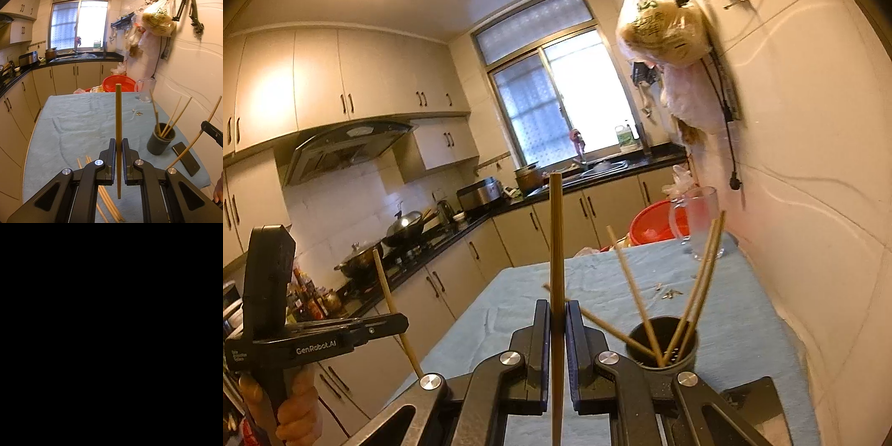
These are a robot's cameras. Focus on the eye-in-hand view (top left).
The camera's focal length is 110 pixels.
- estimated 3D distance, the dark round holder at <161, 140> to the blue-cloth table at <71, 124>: 36.7cm
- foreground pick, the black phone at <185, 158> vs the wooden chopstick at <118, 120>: the wooden chopstick
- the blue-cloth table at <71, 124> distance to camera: 44.5cm
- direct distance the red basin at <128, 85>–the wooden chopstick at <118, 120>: 104.3cm
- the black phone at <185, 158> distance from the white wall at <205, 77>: 41.9cm
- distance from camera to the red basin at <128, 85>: 109.2cm
